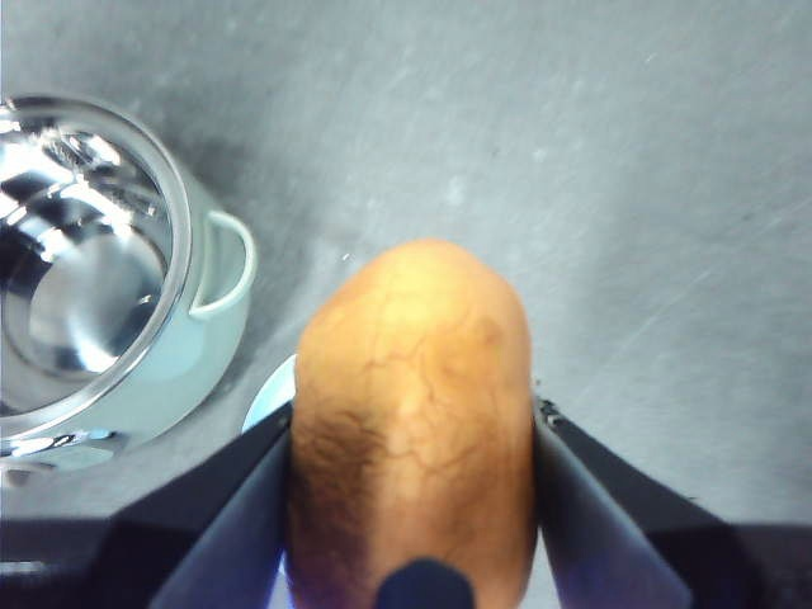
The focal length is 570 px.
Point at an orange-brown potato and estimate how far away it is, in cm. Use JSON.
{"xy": [414, 344], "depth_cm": 9.6}
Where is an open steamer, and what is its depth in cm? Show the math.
Pixel: (185, 357)
Opposite edges: (129, 118), (129, 447)
Span in pixels = 447 - 118 = 329 px
Actual span ≈ 22.5 cm
Distance from the camera = focal length × actual span / span in pixels = 570 × 22.5 / 329 = 39.0 cm
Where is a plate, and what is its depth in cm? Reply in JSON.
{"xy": [269, 390], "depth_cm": 44.4}
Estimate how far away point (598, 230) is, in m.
0.50
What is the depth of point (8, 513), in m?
0.44
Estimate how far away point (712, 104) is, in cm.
53.2
